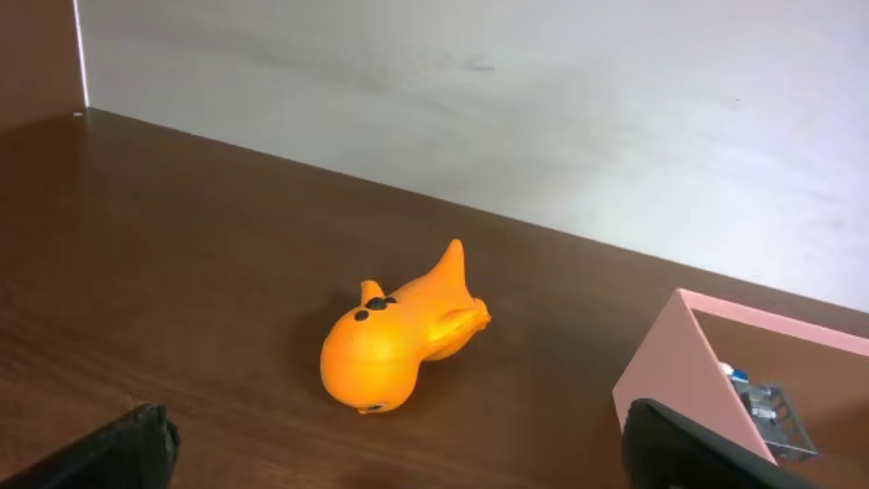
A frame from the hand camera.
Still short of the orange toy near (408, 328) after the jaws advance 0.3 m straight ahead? no
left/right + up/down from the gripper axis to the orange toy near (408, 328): right 0.004 m; down 0.098 m
